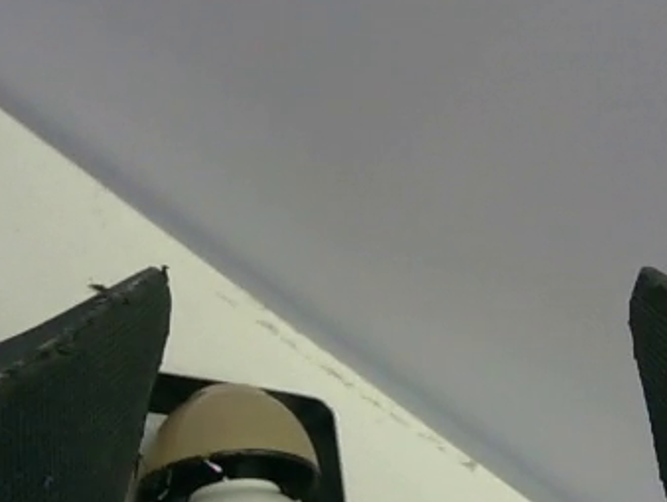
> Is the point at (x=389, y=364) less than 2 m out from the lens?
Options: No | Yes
Yes
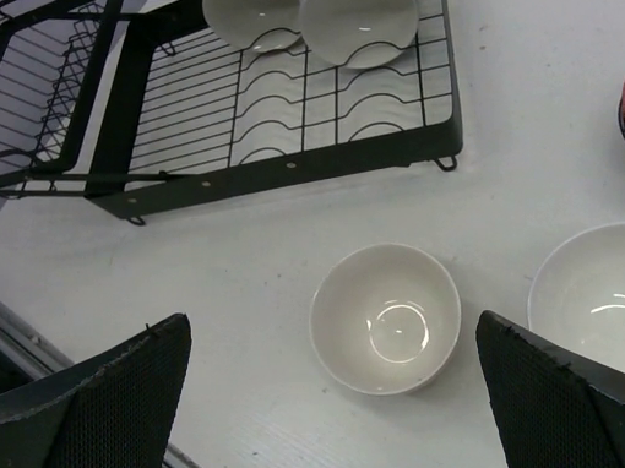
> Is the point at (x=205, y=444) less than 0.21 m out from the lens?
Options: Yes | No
No
